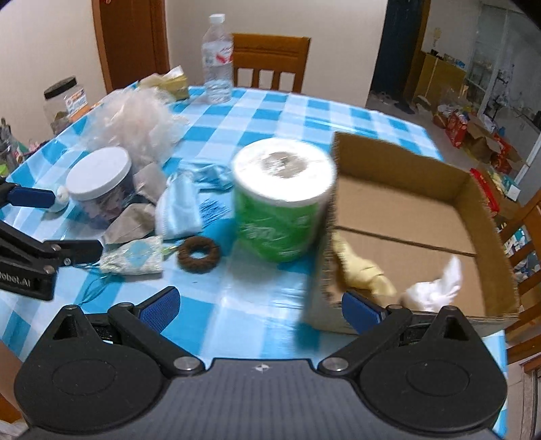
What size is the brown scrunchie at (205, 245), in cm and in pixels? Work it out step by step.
Physical size ≈ 4.1 cm
Opposite edges: (198, 236), (198, 273)
Size in the image = 273 - 236 = 37 px
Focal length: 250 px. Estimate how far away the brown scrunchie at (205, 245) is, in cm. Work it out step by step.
Distance from the camera = focal length × physical size / size in the image = 250 × 4.1 / 37 = 27.7 cm
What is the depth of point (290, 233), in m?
0.235
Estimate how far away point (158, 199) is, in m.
0.302
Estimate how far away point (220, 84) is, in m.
0.498
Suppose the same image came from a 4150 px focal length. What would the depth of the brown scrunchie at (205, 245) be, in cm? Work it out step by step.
Distance from the camera = focal length × physical size / size in the image = 4150 × 4.1 / 37 = 459.9 cm
